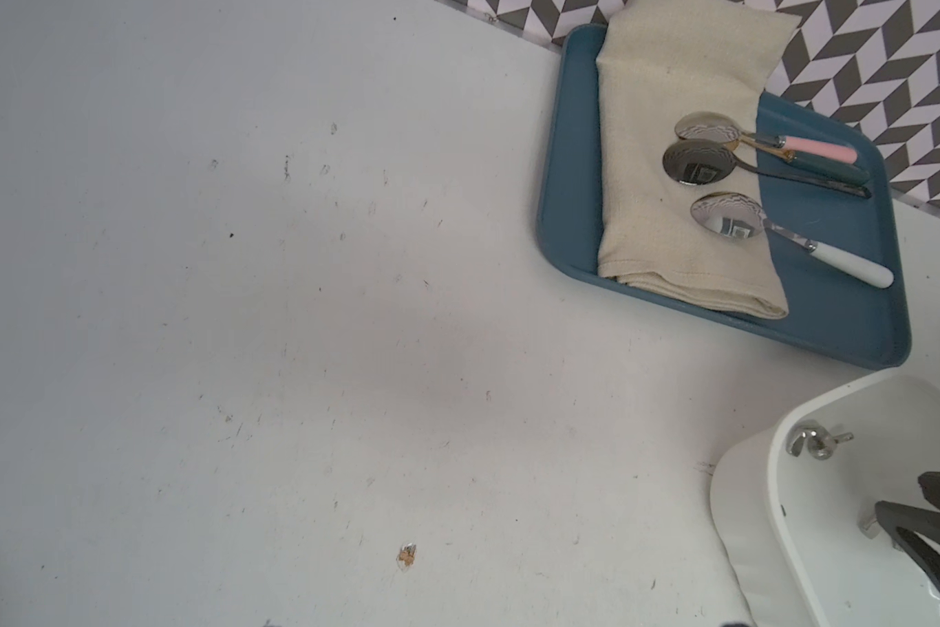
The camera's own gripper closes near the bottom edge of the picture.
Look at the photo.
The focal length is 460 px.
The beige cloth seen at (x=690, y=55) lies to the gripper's right.
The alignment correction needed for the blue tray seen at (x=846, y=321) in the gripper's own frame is 308 mm right and 52 mm down.
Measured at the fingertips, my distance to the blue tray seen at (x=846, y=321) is 420 mm.
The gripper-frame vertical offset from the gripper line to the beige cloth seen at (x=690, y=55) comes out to 126 mm up.
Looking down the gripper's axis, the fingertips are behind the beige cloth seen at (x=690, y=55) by 371 mm.
